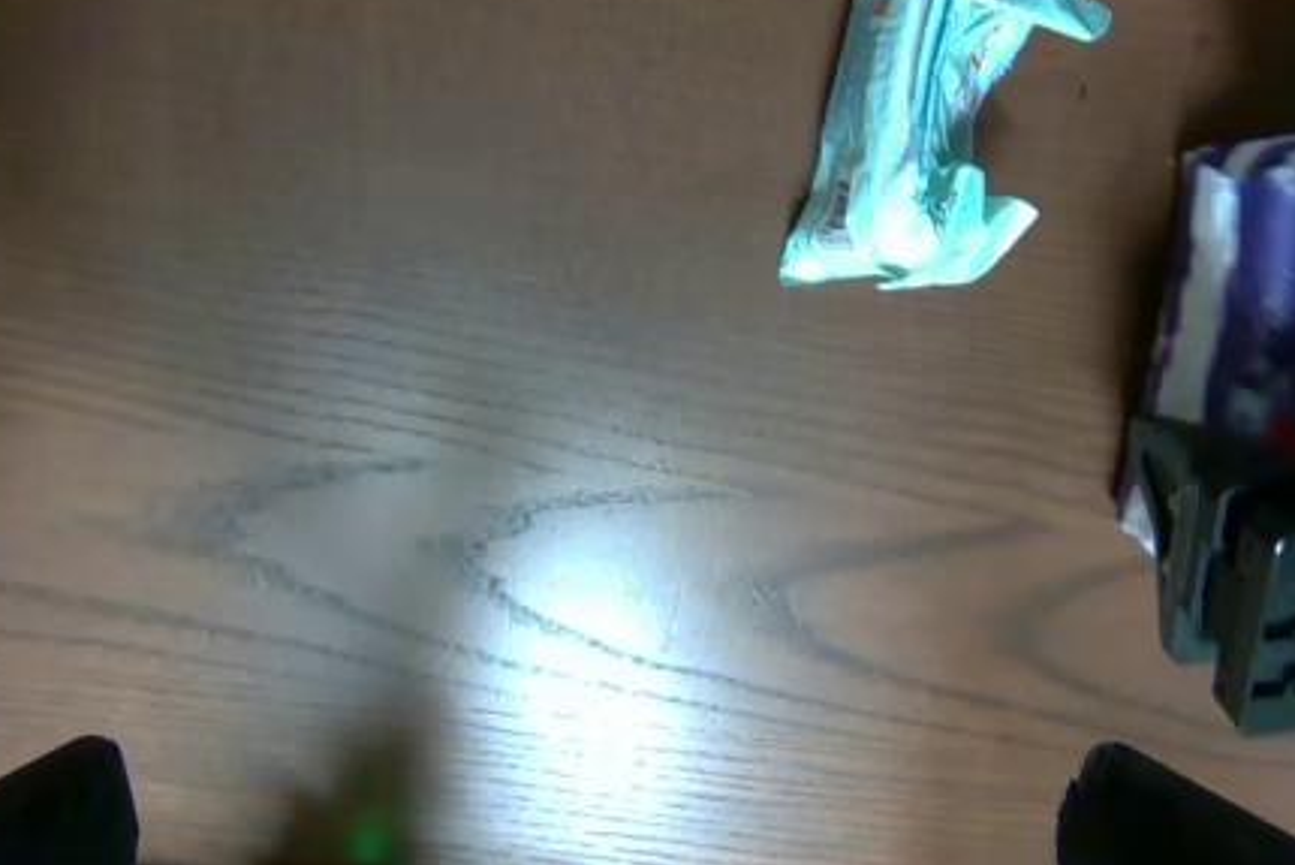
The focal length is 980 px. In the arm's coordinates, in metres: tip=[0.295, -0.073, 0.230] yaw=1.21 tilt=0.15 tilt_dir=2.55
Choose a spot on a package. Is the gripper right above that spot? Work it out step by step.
Package: pixel (1278, 302)
Going straight down, the gripper lands at: (566, 330)
Offset right in the picture: about 0.213 m
Offset up in the picture: about 0.017 m
Picture right, in the arm's axes = (cos(yaw), sin(yaw)) = (cos(1.21), sin(1.21)) = (0.353, 0.936)
Picture up, in the arm's axes = (-sin(yaw), cos(yaw)) = (-0.936, 0.353)
Move = offset right * picture right + offset up * picture up = 0.213 * (0.353, 0.936) + 0.017 * (-0.936, 0.353) = (0.059, 0.205) m
New position = tip + move = (0.295, -0.073) + (0.059, 0.205) = (0.354, 0.132) m
Length of the move = sqrt(0.059^2 + 0.205^2) = 0.213 m
Lined up (within 0.02 m)? 0.213 >= 0.02, so no
